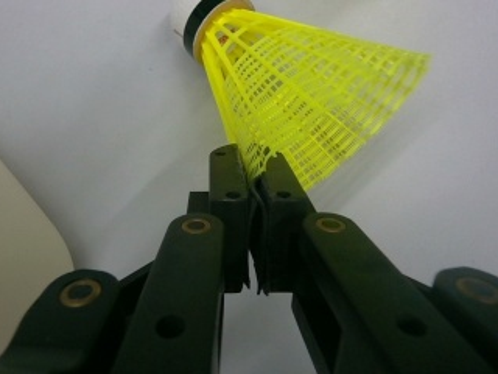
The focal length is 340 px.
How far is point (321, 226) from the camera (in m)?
0.077
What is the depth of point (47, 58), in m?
0.137
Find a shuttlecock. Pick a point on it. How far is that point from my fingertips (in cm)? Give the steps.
Where the fingertips would meet: at (234, 172), depth ≈ 10.8 cm
Shuttlecock: at (312, 86), depth ≈ 9.3 cm
Ahead = object depth - fingertip depth = 9.3 - 10.8 = -1.5 cm
Right of the fingertips ≈ 2.1 cm
Down from the fingertips ≈ -2.3 cm
Straight-line distance = √(ahead² + right² + down²) = √((-1.5)² + 2.1² + (-2.3)²) = 3.5 cm
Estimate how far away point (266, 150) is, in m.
0.101
